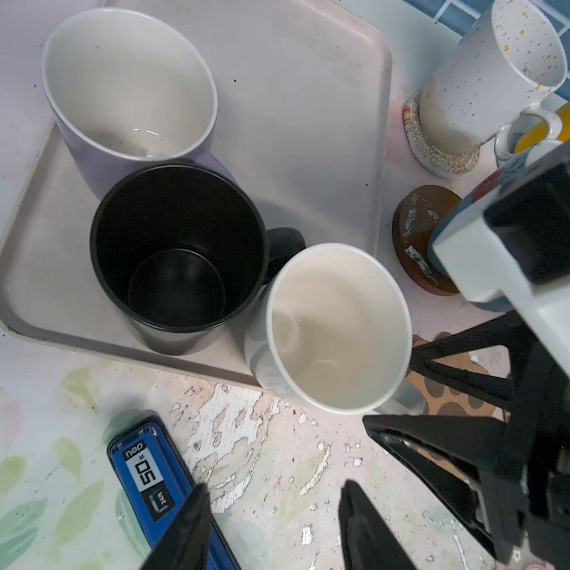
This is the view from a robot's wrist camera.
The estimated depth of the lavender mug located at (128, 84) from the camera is 21.6 cm.
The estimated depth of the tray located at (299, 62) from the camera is 32.5 cm.
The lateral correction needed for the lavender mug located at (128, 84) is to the left.
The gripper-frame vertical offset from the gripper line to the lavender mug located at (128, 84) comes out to 11.8 cm up.
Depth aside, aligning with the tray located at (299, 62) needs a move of 3.1 cm to the right and 15.2 cm up.
